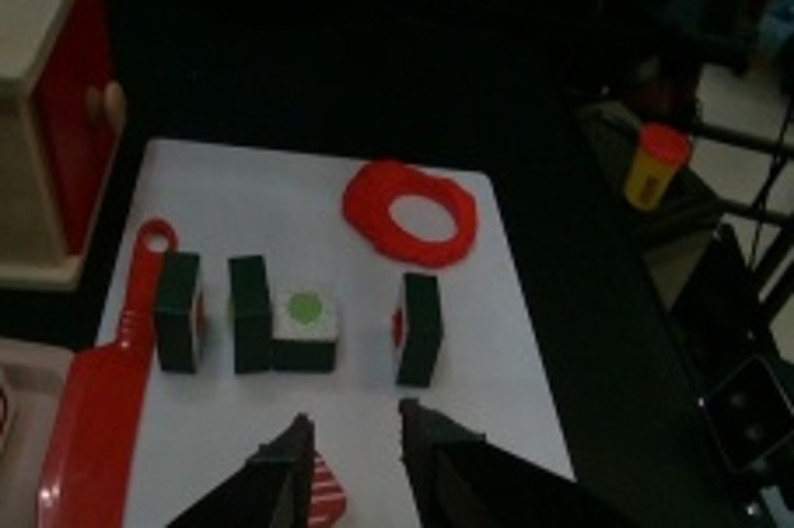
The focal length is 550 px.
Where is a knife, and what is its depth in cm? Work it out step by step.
Position in the image: (82, 487)
Edge pixels: (61, 408), (137, 421)
Apparent span = √((137 - 61)² + (421 - 408)²) = 77 px
Physical span ≈ 3.9 cm
Distance from the camera = focal length × physical span / apparent span = 550 × 3.9 / 77 = 27.9 cm
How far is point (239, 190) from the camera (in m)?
0.412
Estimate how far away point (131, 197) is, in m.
0.395
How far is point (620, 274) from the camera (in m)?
0.429
